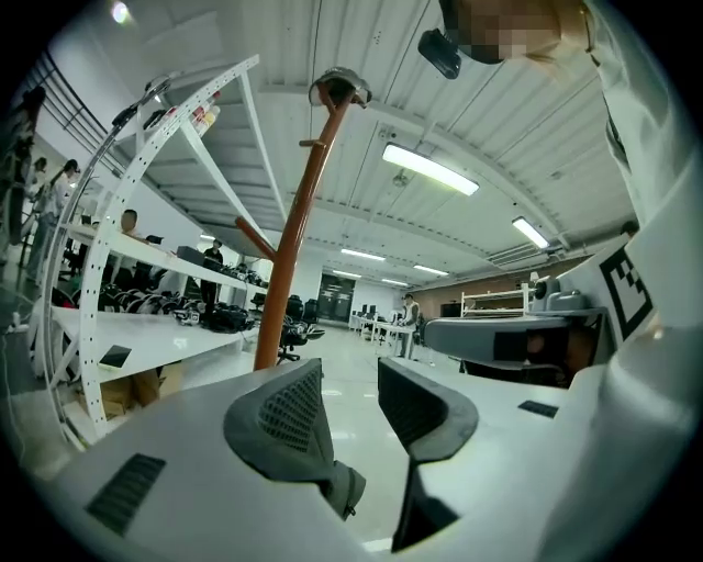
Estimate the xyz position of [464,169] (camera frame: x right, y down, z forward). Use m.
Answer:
(1.402, -1.403, 1.590)

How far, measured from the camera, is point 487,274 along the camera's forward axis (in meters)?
3.732

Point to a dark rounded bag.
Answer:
(339, 86)

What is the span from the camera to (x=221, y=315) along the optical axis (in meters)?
1.043

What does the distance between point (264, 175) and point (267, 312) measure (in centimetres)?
128.2

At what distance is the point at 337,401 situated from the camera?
5.180 feet

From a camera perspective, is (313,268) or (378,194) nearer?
(378,194)

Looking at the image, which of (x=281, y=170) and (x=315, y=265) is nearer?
(x=281, y=170)

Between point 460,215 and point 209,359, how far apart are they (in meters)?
4.116

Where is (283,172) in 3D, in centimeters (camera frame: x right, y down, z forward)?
(-102.0, -167.2, 216.1)

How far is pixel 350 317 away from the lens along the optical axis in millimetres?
4584

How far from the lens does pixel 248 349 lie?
80.72 inches

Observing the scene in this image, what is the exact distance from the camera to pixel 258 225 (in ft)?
6.346

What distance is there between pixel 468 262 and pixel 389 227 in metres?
2.598

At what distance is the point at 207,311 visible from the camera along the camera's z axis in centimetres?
98.5

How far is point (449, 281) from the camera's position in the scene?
14.706 ft

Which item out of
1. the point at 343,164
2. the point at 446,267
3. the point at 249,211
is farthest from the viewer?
the point at 446,267

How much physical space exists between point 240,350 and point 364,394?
1736mm
